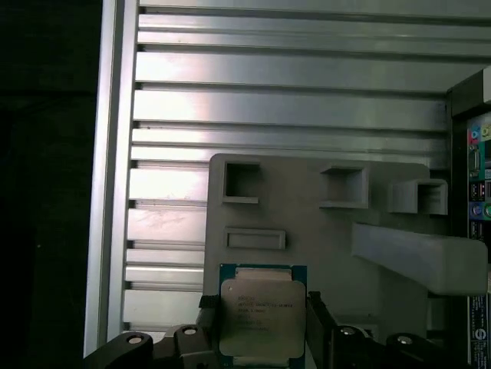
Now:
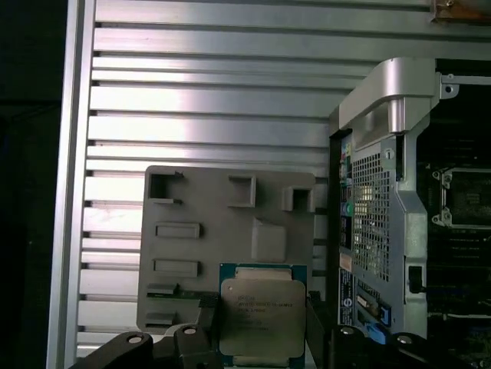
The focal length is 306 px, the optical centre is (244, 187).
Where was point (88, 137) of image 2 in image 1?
[133, 118]
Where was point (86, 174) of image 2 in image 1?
[130, 165]
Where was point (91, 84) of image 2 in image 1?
[137, 51]
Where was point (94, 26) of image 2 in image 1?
out of view
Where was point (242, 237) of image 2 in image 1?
[338, 248]
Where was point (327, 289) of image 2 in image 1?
[447, 316]
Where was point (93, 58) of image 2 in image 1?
[138, 15]
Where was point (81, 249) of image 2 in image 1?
[125, 263]
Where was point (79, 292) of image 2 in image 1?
[122, 320]
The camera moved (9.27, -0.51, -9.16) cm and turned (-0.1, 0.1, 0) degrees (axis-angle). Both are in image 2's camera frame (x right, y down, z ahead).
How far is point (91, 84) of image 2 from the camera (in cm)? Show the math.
Same point in image 1: (137, 51)
Lens distortion: small
Corrected for the turn = (137, 51) rotated by (0.1, -0.1, 0) degrees = (136, 50)
Disparity in x = 136 - 91 = 45 px
Pixels from centre = 136 - 244 = -108 px
Depth = (focal length × move right - pixels from centre × move ahead) / disparity = (306 × 9.27 - (-108) × (-9.16)) / 45 = (2836.62 - 989.28) / 45 = 1847.34 / 45 = 41.1 cm
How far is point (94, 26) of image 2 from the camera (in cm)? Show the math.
Same point in image 1: out of view, so can't triangulate
Estimated depth ≈ 40.6 cm
